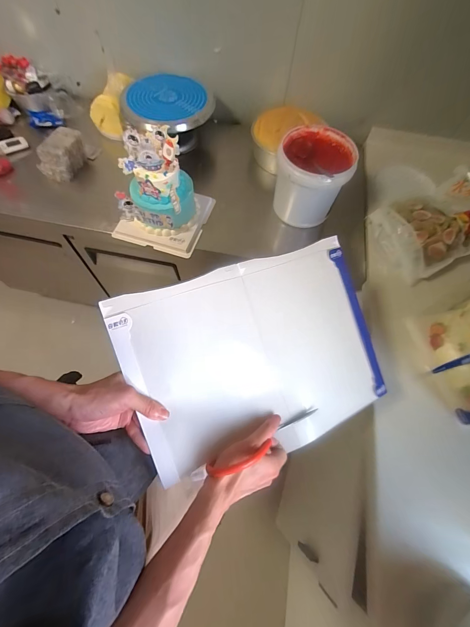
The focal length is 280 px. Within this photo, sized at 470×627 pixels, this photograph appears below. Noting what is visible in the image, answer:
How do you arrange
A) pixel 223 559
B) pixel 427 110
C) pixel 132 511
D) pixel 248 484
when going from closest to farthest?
pixel 132 511 < pixel 248 484 < pixel 427 110 < pixel 223 559

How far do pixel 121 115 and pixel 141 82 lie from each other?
0.114 meters

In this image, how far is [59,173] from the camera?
2.849 ft

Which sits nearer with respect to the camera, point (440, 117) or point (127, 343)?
point (127, 343)

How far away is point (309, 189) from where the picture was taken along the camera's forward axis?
731mm

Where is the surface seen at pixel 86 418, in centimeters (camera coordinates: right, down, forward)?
(-18.3, 12.9, 34.9)

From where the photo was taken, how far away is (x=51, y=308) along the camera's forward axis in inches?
61.40

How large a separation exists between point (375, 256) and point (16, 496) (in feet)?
2.852

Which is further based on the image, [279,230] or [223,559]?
[223,559]

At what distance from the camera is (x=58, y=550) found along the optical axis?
20.4cm

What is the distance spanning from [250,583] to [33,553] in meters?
1.491

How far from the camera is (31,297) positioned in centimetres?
154.2

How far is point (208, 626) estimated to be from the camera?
45.63 inches

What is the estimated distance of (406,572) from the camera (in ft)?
1.786

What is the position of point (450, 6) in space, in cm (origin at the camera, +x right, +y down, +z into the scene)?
(64.6, -92.0, 84.5)

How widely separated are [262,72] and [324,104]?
1.048ft

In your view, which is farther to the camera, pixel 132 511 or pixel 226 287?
pixel 226 287

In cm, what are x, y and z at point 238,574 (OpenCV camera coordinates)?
(1.4, 115.6, 125.0)

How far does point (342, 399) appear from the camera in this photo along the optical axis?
51.9cm

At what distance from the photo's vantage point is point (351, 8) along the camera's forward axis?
0.938 meters

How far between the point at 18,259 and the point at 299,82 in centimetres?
137.3

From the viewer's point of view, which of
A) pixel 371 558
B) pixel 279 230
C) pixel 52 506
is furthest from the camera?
pixel 279 230

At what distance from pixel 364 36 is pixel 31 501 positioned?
1.488 metres
